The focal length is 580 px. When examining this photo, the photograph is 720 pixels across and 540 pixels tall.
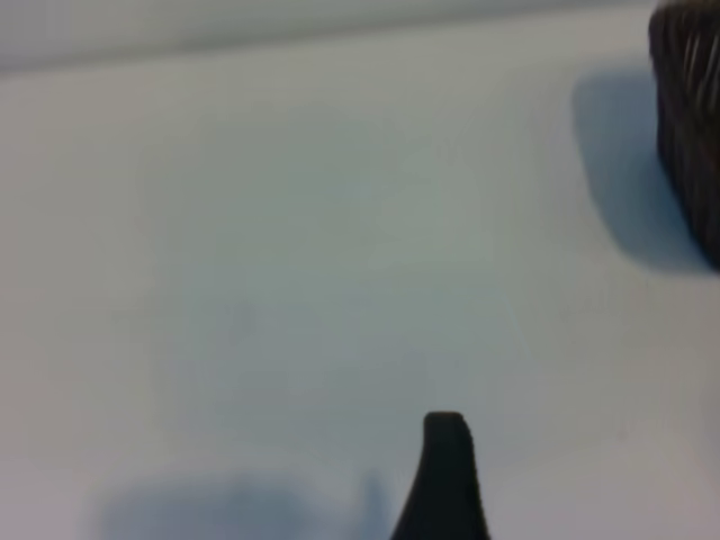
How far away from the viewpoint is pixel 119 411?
0.765ft

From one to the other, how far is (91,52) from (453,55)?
0.228m

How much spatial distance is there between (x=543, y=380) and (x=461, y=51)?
0.200 metres

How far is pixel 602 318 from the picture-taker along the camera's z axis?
0.776 ft

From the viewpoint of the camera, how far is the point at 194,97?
33.3cm

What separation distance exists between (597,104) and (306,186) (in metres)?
0.155

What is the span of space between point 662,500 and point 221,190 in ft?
0.745

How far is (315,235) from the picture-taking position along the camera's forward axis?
0.888 ft

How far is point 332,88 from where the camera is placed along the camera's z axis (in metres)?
0.327

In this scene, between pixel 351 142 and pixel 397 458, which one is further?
pixel 351 142

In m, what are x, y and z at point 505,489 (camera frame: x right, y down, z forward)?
(0.049, 0.082, 0.205)

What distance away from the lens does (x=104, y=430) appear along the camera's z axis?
230 mm

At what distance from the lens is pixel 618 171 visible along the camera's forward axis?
27.5 cm

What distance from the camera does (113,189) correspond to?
0.977 feet

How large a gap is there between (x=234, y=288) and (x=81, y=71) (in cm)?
19.8

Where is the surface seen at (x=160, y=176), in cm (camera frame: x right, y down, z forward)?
(-10.6, -4.1, 29.9)

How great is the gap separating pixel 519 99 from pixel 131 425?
241 millimetres

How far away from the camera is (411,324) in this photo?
0.242m

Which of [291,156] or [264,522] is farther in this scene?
[291,156]

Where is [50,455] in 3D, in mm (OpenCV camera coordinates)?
(-122, 77, 226)
